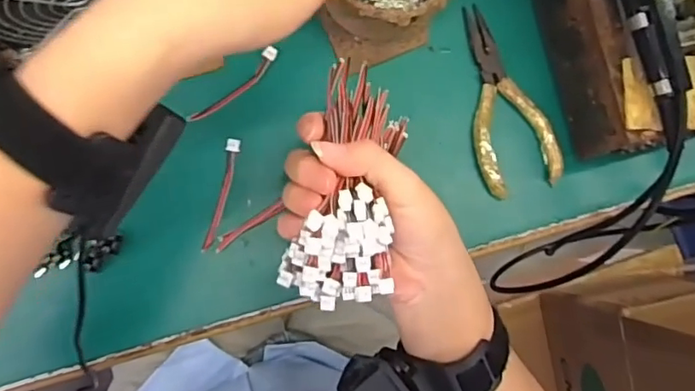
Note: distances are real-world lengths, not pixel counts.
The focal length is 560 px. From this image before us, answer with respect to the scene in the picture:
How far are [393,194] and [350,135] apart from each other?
0.041 meters

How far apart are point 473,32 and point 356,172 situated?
0.550ft

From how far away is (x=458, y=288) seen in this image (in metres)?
0.317

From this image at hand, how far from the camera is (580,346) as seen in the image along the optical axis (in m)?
0.784

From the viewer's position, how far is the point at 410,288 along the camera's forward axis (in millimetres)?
311

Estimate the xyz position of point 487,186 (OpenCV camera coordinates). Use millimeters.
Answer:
(95, -6, 381)

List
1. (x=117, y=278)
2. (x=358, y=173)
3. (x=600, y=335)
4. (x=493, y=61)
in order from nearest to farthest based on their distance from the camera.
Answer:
(x=358, y=173), (x=493, y=61), (x=117, y=278), (x=600, y=335)

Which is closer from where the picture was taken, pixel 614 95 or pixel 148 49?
pixel 148 49

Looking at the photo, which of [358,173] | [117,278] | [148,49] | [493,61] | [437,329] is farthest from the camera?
[117,278]

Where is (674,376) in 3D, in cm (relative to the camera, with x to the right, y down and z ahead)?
(37.0, 20.5, 63.7)

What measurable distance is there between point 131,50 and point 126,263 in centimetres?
30.0

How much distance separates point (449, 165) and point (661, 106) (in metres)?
0.133

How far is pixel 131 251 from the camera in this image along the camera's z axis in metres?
0.455

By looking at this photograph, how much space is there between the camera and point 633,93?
318mm

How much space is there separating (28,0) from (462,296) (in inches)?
11.13

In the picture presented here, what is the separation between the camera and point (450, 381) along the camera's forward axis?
0.327 m

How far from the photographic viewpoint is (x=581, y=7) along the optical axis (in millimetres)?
337

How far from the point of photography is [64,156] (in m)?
0.199

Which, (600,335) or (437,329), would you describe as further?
(600,335)

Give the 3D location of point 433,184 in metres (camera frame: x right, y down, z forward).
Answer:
(0.060, -0.007, 0.394)

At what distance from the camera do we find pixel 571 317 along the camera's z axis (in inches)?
31.08

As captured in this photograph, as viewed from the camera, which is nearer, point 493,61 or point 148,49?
point 148,49

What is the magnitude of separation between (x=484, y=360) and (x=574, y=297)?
1.659ft
